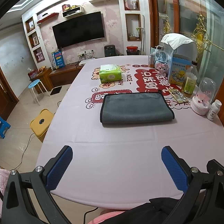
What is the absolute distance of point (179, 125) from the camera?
37.0 centimetres

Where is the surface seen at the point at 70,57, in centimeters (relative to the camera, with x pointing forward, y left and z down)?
(218.9, 99.8, -131.8)

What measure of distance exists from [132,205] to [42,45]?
302.3 centimetres

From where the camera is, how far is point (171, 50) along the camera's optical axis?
23.52 inches

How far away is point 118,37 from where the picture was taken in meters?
1.840

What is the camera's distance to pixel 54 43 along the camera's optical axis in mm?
1853

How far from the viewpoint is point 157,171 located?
270mm

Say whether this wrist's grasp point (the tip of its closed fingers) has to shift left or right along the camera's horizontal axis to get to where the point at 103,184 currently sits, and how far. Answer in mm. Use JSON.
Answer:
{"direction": "left", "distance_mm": 32}

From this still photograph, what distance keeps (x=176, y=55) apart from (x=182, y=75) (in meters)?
0.125

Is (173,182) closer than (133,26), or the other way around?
(173,182)

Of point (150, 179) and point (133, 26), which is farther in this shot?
point (133, 26)

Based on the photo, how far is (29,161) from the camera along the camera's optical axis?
1.066 m

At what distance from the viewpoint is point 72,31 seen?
65.25 inches

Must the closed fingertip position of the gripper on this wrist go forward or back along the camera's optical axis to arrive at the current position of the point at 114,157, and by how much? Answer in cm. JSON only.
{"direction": "forward", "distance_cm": 19.8}

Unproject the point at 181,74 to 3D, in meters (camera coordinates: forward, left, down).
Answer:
(0.504, -0.406, -0.229)

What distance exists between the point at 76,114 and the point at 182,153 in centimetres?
47.8

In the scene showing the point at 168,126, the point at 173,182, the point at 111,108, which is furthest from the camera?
the point at 111,108

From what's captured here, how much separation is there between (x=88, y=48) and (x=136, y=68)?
1.837 m

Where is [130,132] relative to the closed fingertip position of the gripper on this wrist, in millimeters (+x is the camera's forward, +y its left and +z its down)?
(256, -65, 36)

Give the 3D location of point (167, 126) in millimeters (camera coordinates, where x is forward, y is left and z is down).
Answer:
(379, -220, 55)

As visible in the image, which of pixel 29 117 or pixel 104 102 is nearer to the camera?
pixel 104 102

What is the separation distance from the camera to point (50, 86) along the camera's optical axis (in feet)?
7.317

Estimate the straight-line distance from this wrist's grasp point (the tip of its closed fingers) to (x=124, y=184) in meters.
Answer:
0.220

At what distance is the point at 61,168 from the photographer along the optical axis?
0.268ft

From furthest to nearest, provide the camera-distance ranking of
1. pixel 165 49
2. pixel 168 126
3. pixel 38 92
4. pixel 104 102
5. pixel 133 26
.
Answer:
pixel 38 92 → pixel 133 26 → pixel 165 49 → pixel 104 102 → pixel 168 126

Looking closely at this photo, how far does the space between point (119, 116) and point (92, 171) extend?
0.222m

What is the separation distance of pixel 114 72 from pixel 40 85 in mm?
2338
